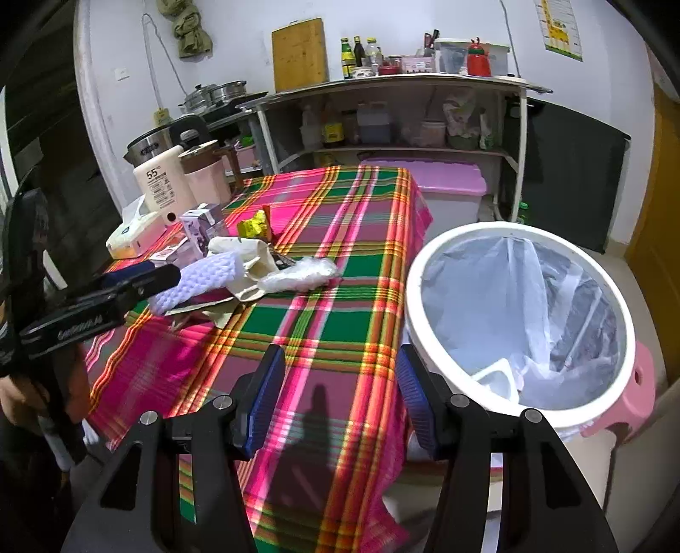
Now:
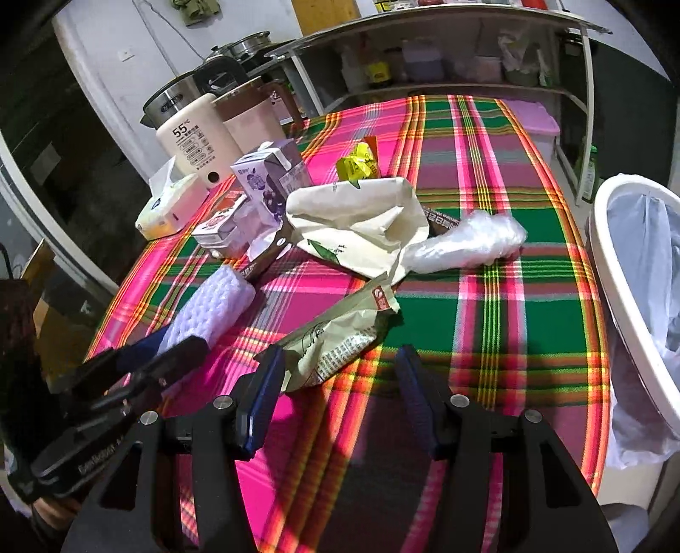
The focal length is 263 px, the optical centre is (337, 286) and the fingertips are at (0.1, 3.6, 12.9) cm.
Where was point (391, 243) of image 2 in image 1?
[257, 275]
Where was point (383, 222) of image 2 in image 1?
[248, 265]
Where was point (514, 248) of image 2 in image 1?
[324, 279]
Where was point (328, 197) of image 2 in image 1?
[227, 245]
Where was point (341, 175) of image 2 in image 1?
[241, 231]
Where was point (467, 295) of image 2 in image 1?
[294, 307]
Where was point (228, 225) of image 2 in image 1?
[173, 256]
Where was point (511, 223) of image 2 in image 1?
[324, 263]
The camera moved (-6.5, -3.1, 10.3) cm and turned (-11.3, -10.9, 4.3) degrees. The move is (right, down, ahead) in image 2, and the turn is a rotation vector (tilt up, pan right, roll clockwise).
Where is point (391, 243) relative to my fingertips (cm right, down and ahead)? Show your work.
In image 1: (257, 275)
Lens distortion: too large to triangulate
Depth by eye ~ 15.1 cm
Right of the camera = (x - centre x) * depth / focal length = (391 - 337) * 15.1 / 263 = 3.1 cm
Down from the camera = (y - centre y) * depth / focal length = (243 - 286) * 15.1 / 263 = -2.5 cm
Offset = (right, down, depth) - fingertips = (3.1, -2.5, 15.1) - (0.1, 3.6, 12.9) = (3.0, -6.1, 2.2) cm
Is that point where the fingertips would close? no
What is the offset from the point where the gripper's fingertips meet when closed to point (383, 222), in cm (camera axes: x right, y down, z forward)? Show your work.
In image 1: (248, 265)
Lens distortion: too large to triangulate
Depth by eye ~ 14.1 cm
Right of the camera = (x - centre x) * depth / focal length = (383 - 337) * 14.1 / 263 = 2.5 cm
Down from the camera = (y - centre y) * depth / focal length = (222 - 286) * 14.1 / 263 = -3.4 cm
Offset = (right, down, depth) - fingertips = (2.5, -3.4, 14.1) - (0.1, 3.6, 12.9) = (2.4, -7.0, 1.2) cm
Is that point where the fingertips would close? no
